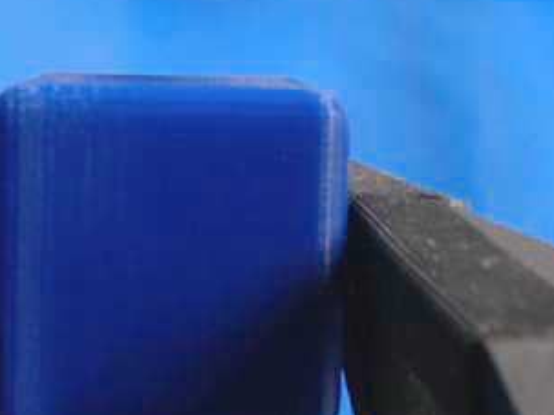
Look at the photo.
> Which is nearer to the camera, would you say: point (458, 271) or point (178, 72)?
point (458, 271)
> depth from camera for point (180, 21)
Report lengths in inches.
21.6
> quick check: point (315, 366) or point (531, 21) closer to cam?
point (315, 366)
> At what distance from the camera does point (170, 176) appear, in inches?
5.3
